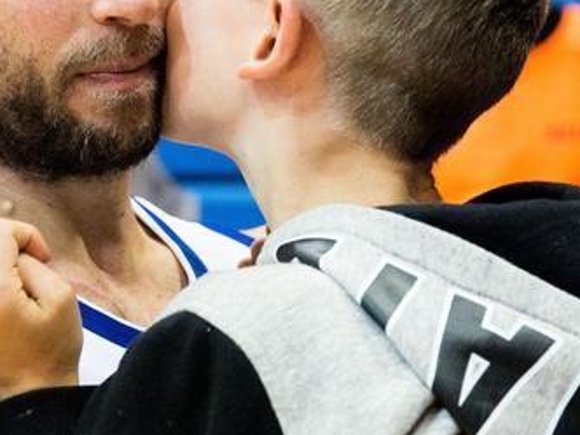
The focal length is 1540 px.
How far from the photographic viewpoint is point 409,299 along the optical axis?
43.9 inches

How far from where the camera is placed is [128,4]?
4.51 feet

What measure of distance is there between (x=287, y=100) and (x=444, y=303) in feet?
0.92

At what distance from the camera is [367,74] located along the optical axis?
1.28 metres

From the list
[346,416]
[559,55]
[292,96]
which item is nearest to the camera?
[346,416]

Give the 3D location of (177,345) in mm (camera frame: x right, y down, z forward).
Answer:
(-80, 91, 1100)

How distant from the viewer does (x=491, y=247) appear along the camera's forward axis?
3.80 ft

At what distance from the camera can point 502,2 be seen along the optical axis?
1275 millimetres

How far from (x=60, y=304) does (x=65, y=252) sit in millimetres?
323

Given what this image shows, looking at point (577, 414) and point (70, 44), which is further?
point (70, 44)

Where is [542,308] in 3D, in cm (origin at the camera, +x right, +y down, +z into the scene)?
(18, 7, 113)

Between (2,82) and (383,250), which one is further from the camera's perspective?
(2,82)

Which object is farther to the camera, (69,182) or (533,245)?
(69,182)

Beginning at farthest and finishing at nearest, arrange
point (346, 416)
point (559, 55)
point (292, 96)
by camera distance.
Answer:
point (559, 55) > point (292, 96) > point (346, 416)

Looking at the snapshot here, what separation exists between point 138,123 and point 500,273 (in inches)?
17.0

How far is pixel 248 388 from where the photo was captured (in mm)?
1086

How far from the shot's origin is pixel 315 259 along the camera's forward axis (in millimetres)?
1152

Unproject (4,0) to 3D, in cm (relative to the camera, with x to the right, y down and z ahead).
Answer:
(-26, -20, 138)

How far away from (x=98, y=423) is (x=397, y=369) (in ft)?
0.72

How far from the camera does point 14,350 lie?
1202 millimetres

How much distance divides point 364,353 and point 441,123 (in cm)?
27

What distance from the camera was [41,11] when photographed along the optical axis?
1.38 m

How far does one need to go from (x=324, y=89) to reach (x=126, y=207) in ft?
1.30
